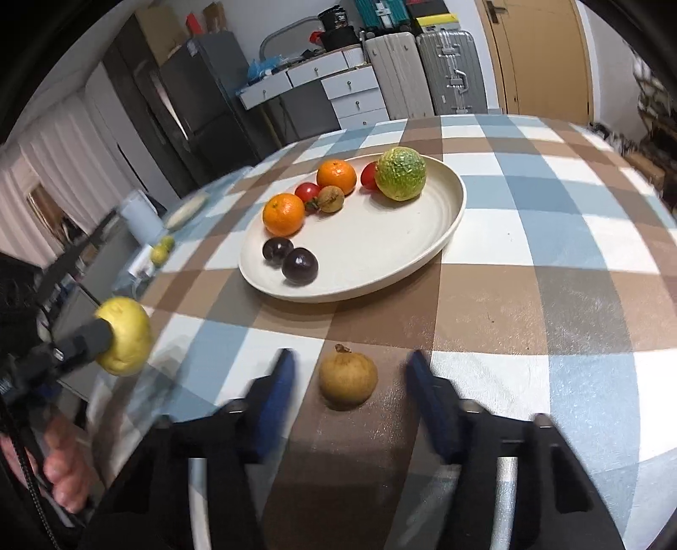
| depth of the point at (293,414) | 13.4 cm. |
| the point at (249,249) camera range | 22.1 cm. |
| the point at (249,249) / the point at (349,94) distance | 170.8 cm. |
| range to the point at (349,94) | 135.6 cm. |
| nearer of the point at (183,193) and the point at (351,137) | The point at (351,137). |
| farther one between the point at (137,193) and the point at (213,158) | The point at (213,158). |
